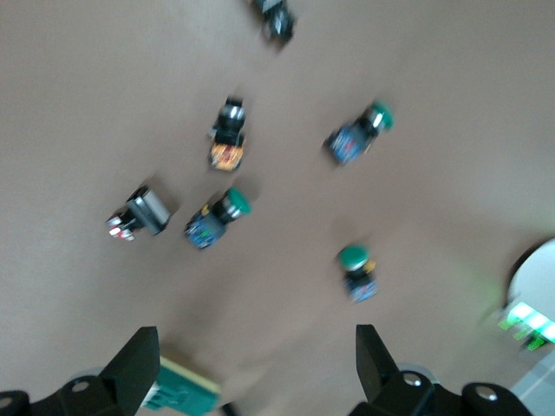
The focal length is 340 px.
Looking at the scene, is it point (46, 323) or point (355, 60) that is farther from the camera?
point (46, 323)

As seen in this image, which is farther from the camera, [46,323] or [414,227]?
[414,227]

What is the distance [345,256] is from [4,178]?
16.17 inches

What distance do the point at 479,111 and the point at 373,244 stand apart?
0.232m

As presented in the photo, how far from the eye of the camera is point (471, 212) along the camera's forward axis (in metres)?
0.508

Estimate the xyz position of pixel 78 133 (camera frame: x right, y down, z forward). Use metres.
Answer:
(-0.214, -0.082, 0.355)

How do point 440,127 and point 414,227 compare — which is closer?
point 440,127

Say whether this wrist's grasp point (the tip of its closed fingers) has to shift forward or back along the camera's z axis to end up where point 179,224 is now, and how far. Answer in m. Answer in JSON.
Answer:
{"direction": "forward", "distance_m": 0.250}

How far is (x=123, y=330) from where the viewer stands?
1.465ft

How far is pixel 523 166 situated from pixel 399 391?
53.4cm

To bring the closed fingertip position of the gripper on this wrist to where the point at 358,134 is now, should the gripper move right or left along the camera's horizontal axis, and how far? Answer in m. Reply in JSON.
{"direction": "right", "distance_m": 0.104}

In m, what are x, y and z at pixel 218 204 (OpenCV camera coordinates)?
(-0.072, -0.005, 0.398)

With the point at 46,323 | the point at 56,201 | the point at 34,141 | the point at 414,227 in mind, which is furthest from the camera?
the point at 414,227

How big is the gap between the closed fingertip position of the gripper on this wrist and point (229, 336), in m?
0.353

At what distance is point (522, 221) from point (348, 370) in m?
0.376

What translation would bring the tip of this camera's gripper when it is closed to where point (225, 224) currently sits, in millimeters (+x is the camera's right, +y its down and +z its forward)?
(-54, -42, 240)

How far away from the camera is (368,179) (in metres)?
0.450

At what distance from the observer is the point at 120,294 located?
42.8cm

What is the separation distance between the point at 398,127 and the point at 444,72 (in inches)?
3.48

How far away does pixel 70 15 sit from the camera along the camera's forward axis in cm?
32.0

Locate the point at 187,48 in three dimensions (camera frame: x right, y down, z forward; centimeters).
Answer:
(-9.6, -17.0, 35.0)

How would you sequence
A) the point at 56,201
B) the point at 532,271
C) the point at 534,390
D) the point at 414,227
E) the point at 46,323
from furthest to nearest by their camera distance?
the point at 534,390 > the point at 532,271 > the point at 414,227 > the point at 46,323 > the point at 56,201

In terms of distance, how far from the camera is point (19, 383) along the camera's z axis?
0.439 m

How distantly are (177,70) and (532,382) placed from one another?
882 millimetres

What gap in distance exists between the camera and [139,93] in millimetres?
355

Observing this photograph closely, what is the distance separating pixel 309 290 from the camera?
491 millimetres

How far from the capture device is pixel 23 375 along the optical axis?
1.432 ft
